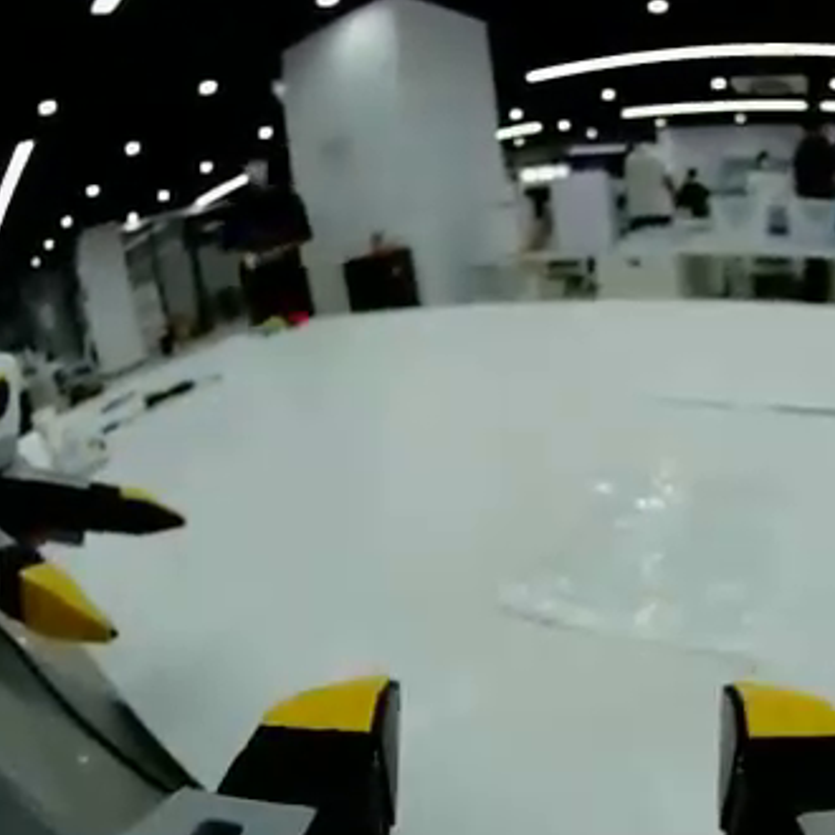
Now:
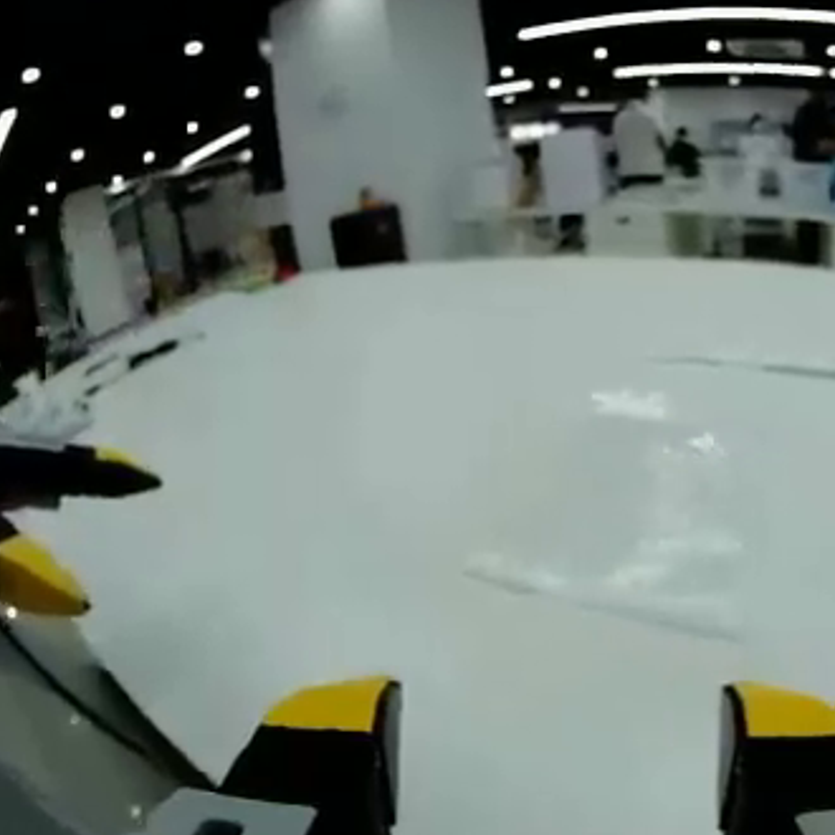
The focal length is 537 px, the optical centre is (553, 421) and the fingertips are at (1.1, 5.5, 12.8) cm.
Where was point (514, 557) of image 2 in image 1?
[530, 590]
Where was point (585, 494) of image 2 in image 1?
[598, 530]
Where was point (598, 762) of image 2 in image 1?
[607, 782]
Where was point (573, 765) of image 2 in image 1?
[582, 786]
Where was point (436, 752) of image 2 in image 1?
[446, 777]
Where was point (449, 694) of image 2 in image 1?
[461, 721]
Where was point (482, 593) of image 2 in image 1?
[497, 624]
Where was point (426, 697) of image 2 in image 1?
[438, 721]
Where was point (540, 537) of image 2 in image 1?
[554, 571]
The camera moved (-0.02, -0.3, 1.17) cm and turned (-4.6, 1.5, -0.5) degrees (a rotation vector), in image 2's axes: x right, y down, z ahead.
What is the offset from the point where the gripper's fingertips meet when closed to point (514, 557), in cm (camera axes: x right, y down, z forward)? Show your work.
Match in image 1: (530, 590)
Lens distortion: too large to triangulate
Estimated depth ~ 32.8 cm
Right of the camera ~ -2.4 cm
Down from the camera ~ 8.5 cm
From the fingertips = (right, down, depth) - fingertips = (-2.4, 8.5, 32.8) - (1.1, 5.5, 12.8) = (-3.5, 3.0, 20.0) cm
Between the fingers? no
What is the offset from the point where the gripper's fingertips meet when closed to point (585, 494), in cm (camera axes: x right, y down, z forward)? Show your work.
Match in image 1: (598, 530)
Lens distortion: small
Without the rotation = (598, 530) rotated by (4.6, -1.5, 0.5) degrees = (583, 486)
Shift in y = 486 - 494 = -8 px, too small to triangulate
Estimated depth ~ 38.3 cm
Right of the camera = (x - centre x) * depth / focal length = (585 - 553) * 38.3 / 537 = 2.3 cm
Down from the camera = (y - centre y) * depth / focal length = (494 - 421) * 38.3 / 537 = 5.2 cm
From the fingertips = (right, down, depth) - fingertips = (2.3, 5.2, 38.3) - (1.1, 5.5, 12.8) = (1.2, -0.3, 25.5) cm
Between the fingers? no
